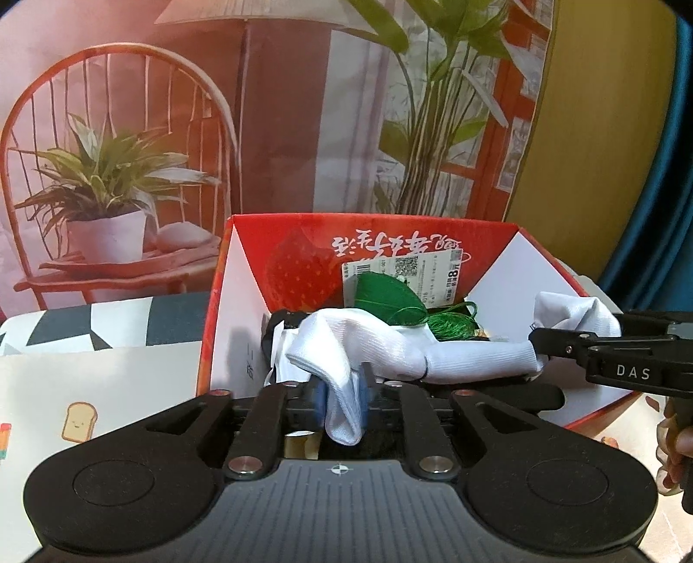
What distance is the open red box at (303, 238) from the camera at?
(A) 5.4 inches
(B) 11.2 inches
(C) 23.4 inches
(B) 11.2 inches
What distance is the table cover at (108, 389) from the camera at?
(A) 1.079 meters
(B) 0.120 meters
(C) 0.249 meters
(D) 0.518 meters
(C) 0.249 meters
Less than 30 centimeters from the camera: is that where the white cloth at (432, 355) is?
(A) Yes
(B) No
(A) Yes
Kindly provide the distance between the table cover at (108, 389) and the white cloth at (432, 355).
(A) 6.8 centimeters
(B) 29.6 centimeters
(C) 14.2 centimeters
(B) 29.6 centimeters
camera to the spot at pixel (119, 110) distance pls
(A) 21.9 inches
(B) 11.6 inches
(B) 11.6 inches
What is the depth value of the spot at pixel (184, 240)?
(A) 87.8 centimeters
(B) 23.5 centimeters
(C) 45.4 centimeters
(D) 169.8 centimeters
(C) 45.4 centimeters
